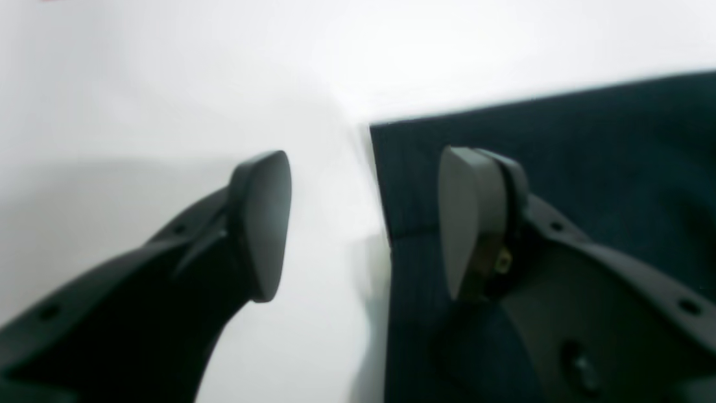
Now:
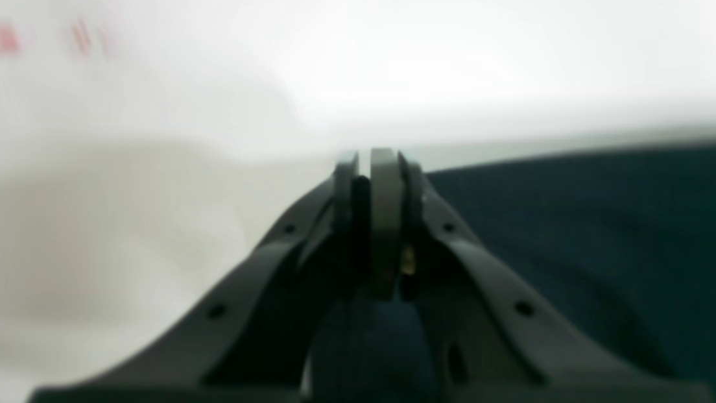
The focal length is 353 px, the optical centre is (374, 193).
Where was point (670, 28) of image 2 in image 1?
out of view
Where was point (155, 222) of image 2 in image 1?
[186, 138]
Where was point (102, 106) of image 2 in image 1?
[124, 21]
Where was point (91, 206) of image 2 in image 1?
[122, 124]
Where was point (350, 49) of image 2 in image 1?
out of view
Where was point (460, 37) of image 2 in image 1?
out of view
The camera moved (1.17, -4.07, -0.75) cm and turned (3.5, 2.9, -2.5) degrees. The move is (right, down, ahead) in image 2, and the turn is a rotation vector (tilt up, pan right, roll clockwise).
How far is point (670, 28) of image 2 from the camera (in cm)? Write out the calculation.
Same point in image 1: out of view, so can't triangulate
Depth ≈ 20.2 cm
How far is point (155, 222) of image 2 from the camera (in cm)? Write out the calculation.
Same point in image 1: (186, 138)
Lens distortion: small
Corrected for the turn = (186, 138) rotated by (-3.5, -2.9, 2.5) degrees = (166, 150)
Shift in y = 150 − 222 = -72 px
Pixels from centre = 150 − 193 = -43 px
Depth = (focal length × move down − pixels from centre × move ahead) ÷ shift = (353 × (-4.07) − (-43) × (-0.75)) ÷ (-72) = (-1436.71 − 32.25) ÷ (-72) = -1468.96 ÷ (-72) = 20.4 cm
